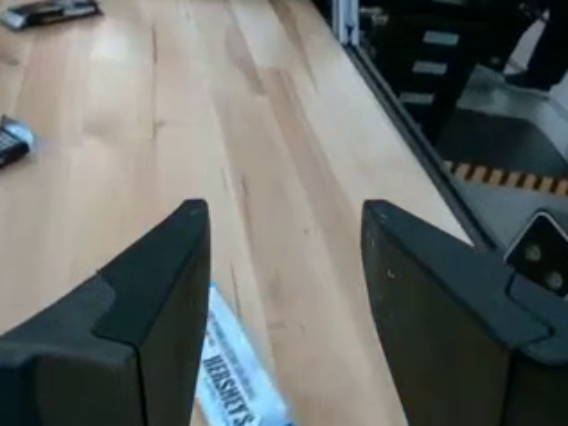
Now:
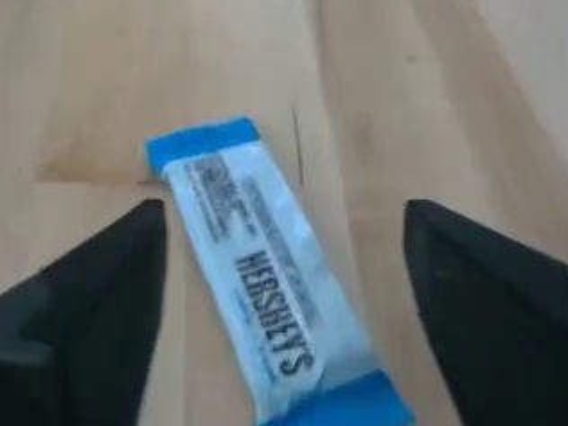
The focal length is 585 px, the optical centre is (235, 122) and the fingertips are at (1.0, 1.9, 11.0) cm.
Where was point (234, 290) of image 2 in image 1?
[203, 378]
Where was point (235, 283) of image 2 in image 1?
[204, 374]
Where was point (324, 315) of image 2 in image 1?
[258, 392]
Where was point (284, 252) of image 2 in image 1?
[233, 355]
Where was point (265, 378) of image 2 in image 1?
out of view
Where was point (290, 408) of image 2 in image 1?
out of view
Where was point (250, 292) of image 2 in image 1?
[213, 379]
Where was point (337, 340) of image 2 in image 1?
[267, 406]
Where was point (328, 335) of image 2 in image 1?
[261, 403]
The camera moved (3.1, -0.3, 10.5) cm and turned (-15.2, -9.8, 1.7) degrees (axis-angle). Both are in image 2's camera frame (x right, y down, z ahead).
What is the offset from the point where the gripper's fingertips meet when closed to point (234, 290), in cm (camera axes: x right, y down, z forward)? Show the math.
Match in image 1: (203, 378)
Lens distortion: small
Without the rotation = (203, 378) rotated by (15.2, 9.8, -1.7) degrees = (308, 209)
Disparity in y = 209 - 290 = -81 px
Pixels from centre = 209 - 122 = 87 px
Depth = (focal length × move down - pixels from centre × move ahead) / disparity = (585 × (-0.3) - 87 × 10.5) / (-81) = (-175.5 - 913.5) / (-81) = -1089 / (-81) = 13.4 cm
Right of the camera = (x - centre x) × depth / focal length = (234 - 235) × 13.4 / 585 = 0.0 cm
Down from the camera = (y - centre y) × depth / focal length = (290 - 122) × 13.4 / 585 = 3.8 cm
From the fingertips = (right, down, depth) - fingertips = (0.0, 3.8, 13.4) - (1.0, 1.9, 11.0) = (-1.0, 1.9, 2.4) cm
Between the fingers? no
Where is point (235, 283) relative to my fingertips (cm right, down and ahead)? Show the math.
Match in image 1: (204, 374)
Lens distortion: small
Without the rotation = (204, 374) rotated by (15.2, 9.8, -1.7) degrees = (308, 205)
Disparity in y = 205 - 283 = -78 px
Pixels from centre = 205 - 122 = 83 px
Depth = (focal length × move down - pixels from centre × move ahead) / disparity = (585 × (-0.3) - 83 × 10.5) / (-78) = (-175.5 - 871.5) / (-78) = -1047 / (-78) = 13.4 cm
Right of the camera = (x - centre x) × depth / focal length = (235 - 235) × 13.4 / 585 = 0.0 cm
Down from the camera = (y - centre y) × depth / focal length = (283 - 122) × 13.4 / 585 = 3.7 cm
From the fingertips = (right, down, depth) - fingertips = (0.0, 3.7, 13.4) - (1.0, 1.9, 11.0) = (-1.0, 1.8, 2.4) cm
Between the fingers? no
